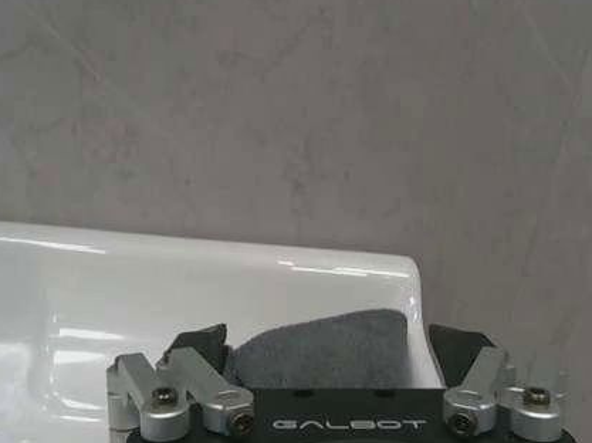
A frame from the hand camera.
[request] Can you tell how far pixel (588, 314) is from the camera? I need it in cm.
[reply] 34.9 cm
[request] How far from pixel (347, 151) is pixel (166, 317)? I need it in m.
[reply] 0.139 m
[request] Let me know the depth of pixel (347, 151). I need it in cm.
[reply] 29.9 cm
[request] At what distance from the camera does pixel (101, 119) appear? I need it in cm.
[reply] 29.2 cm
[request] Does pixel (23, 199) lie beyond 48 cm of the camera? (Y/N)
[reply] N
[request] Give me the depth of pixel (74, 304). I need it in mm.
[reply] 316 mm
